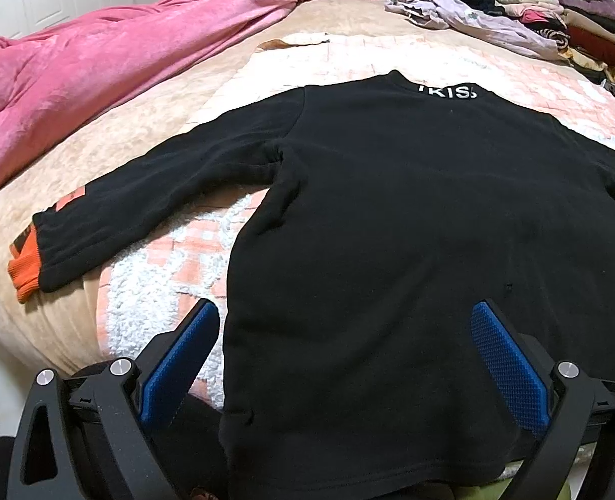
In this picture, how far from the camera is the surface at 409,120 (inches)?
Somewhere near 12.3 in.

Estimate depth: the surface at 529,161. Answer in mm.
The depth is 269 mm.

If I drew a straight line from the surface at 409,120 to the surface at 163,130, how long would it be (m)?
Straight line: 0.313 m.

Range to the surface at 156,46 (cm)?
It's roughly 48.0 cm from the lens.

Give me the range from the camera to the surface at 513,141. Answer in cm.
Around 29.3 cm.

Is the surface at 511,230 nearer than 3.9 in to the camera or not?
no

